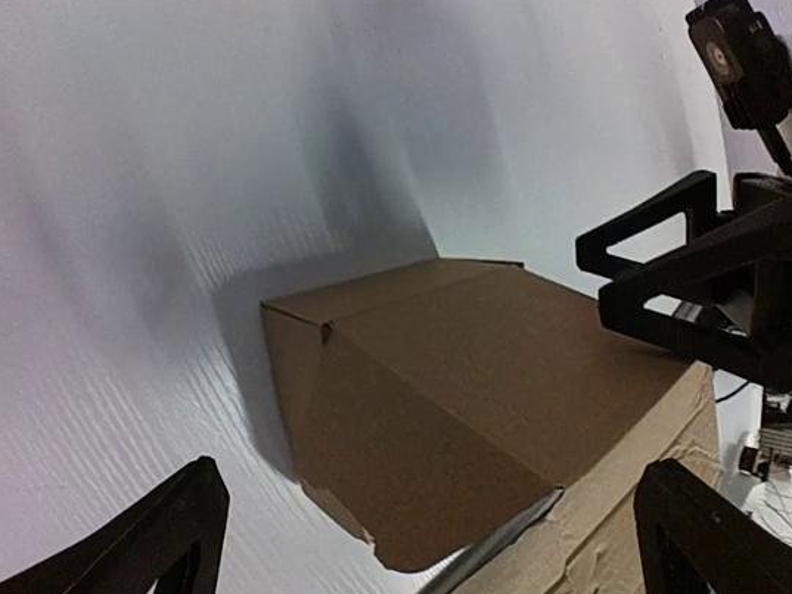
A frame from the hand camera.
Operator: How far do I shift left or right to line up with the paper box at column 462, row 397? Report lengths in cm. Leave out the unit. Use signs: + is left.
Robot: -0.9
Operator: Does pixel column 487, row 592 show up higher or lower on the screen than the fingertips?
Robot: lower
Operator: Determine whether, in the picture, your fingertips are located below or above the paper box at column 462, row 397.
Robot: below
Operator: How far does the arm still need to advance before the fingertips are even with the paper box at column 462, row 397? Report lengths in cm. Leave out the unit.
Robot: 5.5
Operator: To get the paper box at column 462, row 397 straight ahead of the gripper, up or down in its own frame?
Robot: down
